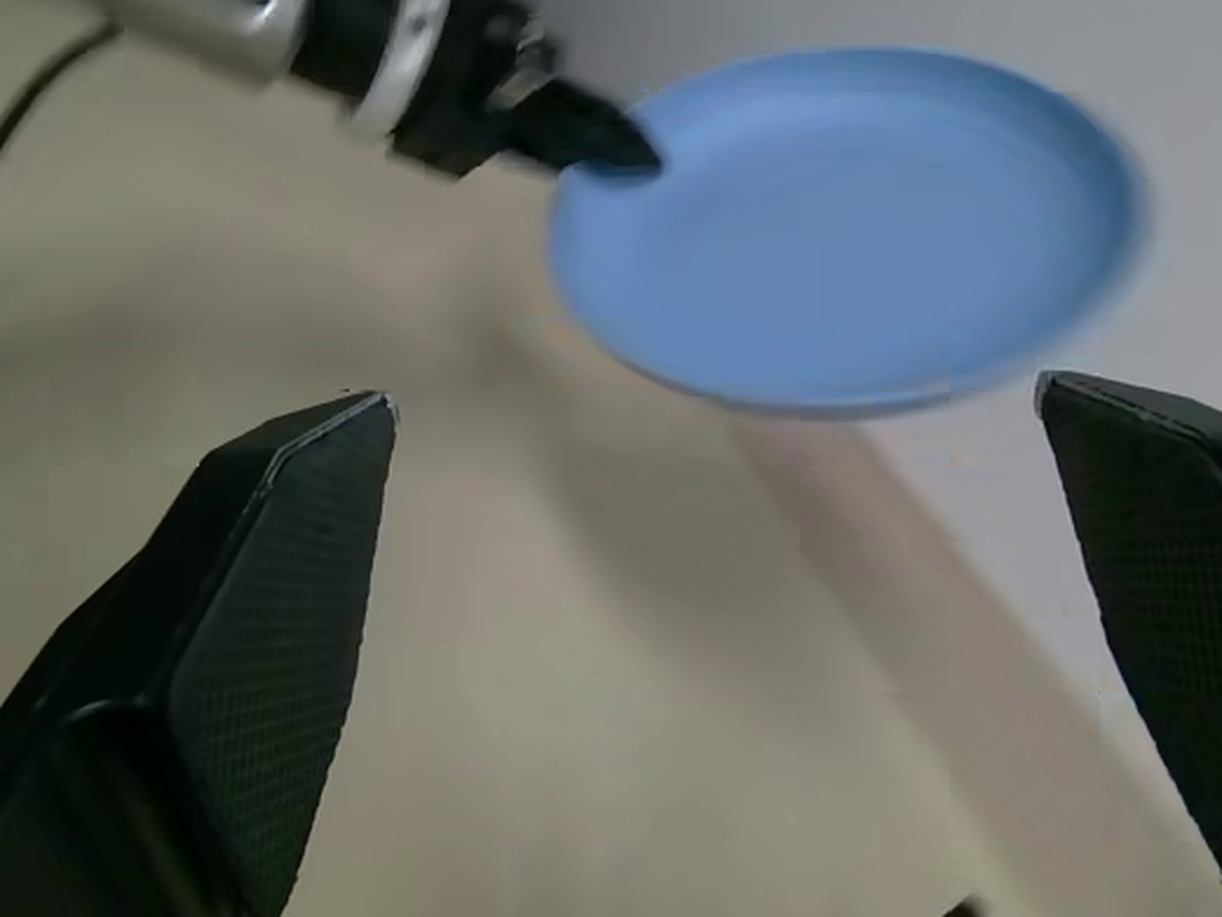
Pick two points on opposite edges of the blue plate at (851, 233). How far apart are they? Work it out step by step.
Physical span ≈ 21.1 cm
Edges: (552, 233), (1138, 233)
Apparent span = 1138 - 552 = 586 px
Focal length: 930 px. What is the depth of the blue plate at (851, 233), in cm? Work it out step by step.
Depth = focal length × physical span / apparent span = 930 × 21.1 / 586 = 33.5 cm
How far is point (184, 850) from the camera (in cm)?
6.2
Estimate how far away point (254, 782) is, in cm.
6.6
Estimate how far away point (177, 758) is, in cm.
5.8
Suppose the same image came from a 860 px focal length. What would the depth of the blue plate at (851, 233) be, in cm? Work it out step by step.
Depth = focal length × physical span / apparent span = 860 × 21.1 / 586 = 31.0 cm
